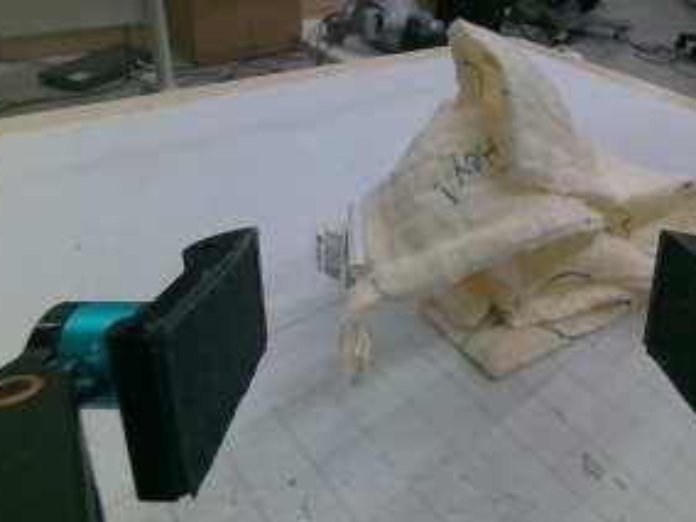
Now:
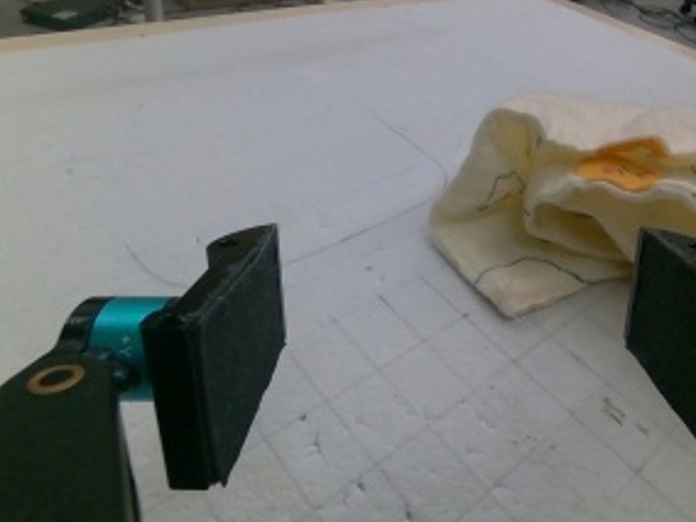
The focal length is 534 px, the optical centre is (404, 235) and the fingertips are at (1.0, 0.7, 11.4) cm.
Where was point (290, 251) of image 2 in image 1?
[282, 316]
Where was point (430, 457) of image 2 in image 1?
[412, 518]
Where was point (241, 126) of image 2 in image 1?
[238, 194]
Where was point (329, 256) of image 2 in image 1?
[320, 320]
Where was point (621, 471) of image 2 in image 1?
out of view
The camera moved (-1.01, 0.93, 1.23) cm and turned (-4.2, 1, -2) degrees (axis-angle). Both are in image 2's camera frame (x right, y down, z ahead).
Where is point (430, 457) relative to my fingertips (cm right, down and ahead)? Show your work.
In image 1: (412, 518)
Lens distortion: small
With the camera's turn undone = (412, 518) rotated by (4.2, -1, 2) degrees = (394, 470)
Disparity in x = 394 - 430 = -36 px
Pixels from centre = 394 - 404 = -10 px
Depth = (focal length * move right - pixels from centre * move ahead) / disparity = (534 * (-1.01) - (-10) * 1.23) / (-36) = (-539.34 - (-12.3)) / (-36) = -527.04 / (-36) = 14.6 cm
Right of the camera = (x - centre x) * depth / focal length = (430 - 404) * 14.6 / 534 = 0.7 cm
Down from the camera = (y - centre y) * depth / focal length = (457 - 235) * 14.6 / 534 = 6.1 cm
Offset = (right, down, depth) - fingertips = (0.7, 6.1, 14.6) - (1.0, 0.7, 11.4) = (-0.3, 5.4, 3.2) cm
Would closing now pinch that exact spot? no
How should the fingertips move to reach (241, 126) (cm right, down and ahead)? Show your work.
In image 1: (238, 194)
Lens distortion: small
With the camera's turn undone = (238, 194) rotated by (4.2, -1, 2) degrees = (228, 148)
Disparity in y = 148 - 126 = 22 px
Pixels from centre = 148 - 235 = -87 px
Depth = (focal length * move down - pixels from centre * move ahead) / disparity = (534 * 0.93 - (-87) * 1.23) / 22 = (496.62 - (-107.01)) / 22 = 603.63 / 22 = 27.4 cm
Right of the camera = (x - centre x) * depth / focal length = (241 - 404) * 27.4 / 534 = -8.4 cm
Down from the camera = (y - centre y) * depth / focal length = (126 - 235) * 27.4 / 534 = -5.6 cm
Offset = (right, down, depth) - fingertips = (-8.4, -5.6, 27.4) - (1.0, 0.7, 11.4) = (-9.4, -6.3, 16.0) cm
Would closing now pinch that exact spot? no
